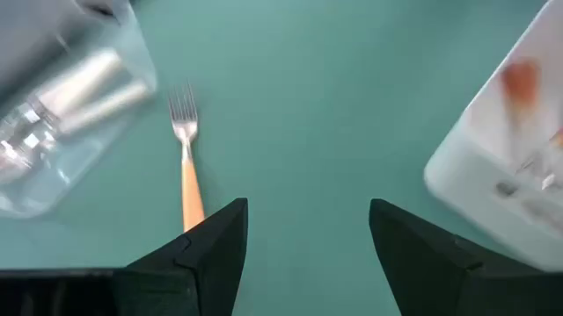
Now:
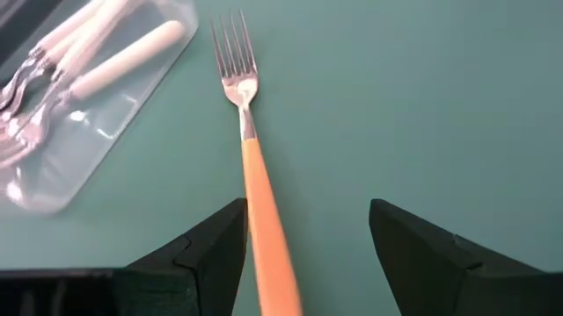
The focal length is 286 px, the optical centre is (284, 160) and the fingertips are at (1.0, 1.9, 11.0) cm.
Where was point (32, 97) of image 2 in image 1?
[27, 134]
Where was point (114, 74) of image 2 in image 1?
[94, 118]
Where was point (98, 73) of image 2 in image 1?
[80, 117]
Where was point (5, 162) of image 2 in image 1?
[4, 179]
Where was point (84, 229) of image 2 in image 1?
[57, 230]
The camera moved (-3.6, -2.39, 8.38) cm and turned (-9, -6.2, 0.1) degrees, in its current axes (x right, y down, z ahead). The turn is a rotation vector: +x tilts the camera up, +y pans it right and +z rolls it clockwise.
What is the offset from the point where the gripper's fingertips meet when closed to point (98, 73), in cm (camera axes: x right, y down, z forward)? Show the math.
Match in image 1: (80, 117)
Lens distortion: small
Without the rotation = (80, 117) rotated by (9, 6.2, -0.1) degrees = (117, 74)
Shift in x = 117 - 98 = 19 px
Pixels from centre = 117 - 284 = -167 px
Depth = (focal length * move right - pixels from centre * move ahead) / shift = (286 * (-3.6) - (-167) * 8.38) / 19 = (-1029.6 - (-1399.46)) / 19 = 369.86 / 19 = 19.5 cm
Right of the camera ≈ -12.9 cm
Down from the camera ≈ -6.1 cm
From the fingertips = (right, down, depth) - fingertips = (-12.9, -6.1, 19.5) - (1.0, 1.9, 11.0) = (-13.9, -8.0, 8.5) cm
If I closed now, would that point be between the fingertips? no
